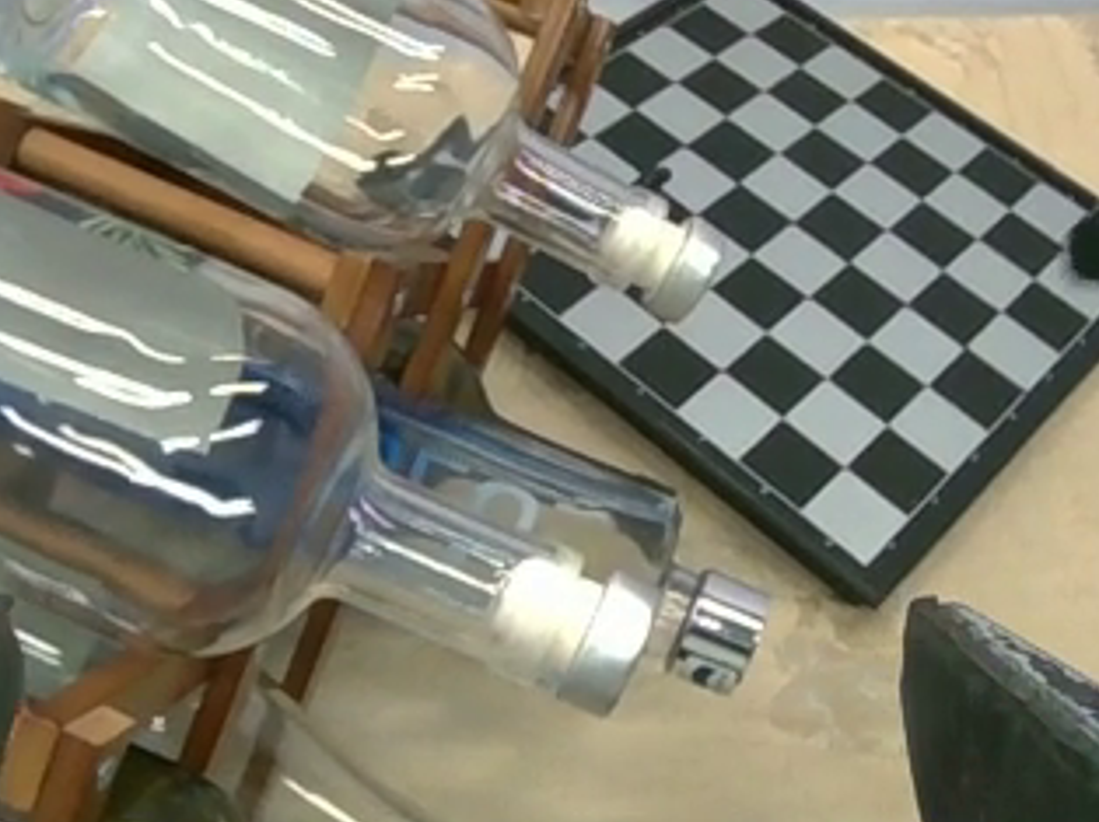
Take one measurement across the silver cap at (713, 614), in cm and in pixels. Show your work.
True span ≈ 3.3 cm
Opposite edges: (692, 681), (727, 575)
Span in the image = √((727 − 692)² + (681 − 575)²) = 112 px
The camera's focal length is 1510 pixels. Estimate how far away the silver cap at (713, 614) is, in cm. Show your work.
Depth = focal length × true span / span in the image = 1510 × 3.3 / 112 = 44.5 cm
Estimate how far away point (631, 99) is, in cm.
80.3
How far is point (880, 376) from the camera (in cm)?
71.0
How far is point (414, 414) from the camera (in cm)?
46.4
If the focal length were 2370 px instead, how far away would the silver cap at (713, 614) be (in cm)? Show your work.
Depth = focal length × true span / span in the image = 2370 × 3.3 / 112 = 69.8 cm
